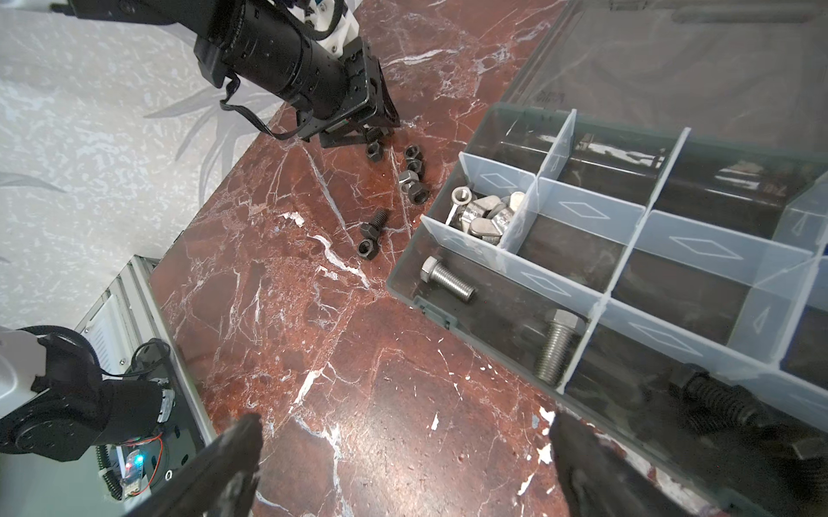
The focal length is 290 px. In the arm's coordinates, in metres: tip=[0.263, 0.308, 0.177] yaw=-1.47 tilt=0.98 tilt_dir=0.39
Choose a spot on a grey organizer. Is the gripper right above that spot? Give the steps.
Grey organizer: pixel (441, 313)
Going straight down, the gripper lands at: (484, 417)
Gap right in the picture ≈ -0.015 m
Gap up in the picture ≈ 0.068 m
Picture right, in the arm's axes = (cos(yaw), sin(yaw)) = (cos(-1.47), sin(-1.47)) = (0.101, -0.995)
Picture up, in the arm's axes = (-sin(yaw), cos(yaw)) = (0.995, 0.101)
Move = gap right × picture right + gap up × picture up = -0.015 × (0.101, -0.995) + 0.068 × (0.995, 0.101) = (0.066, 0.022) m
Target = tip + move = (0.263, 0.308) + (0.066, 0.022) = (0.329, 0.330) m
Length of the move = √(0.066² + 0.022²) = 0.070 m
Lined up (within 0.02 m)? 0.070 ≥ 0.02, so no
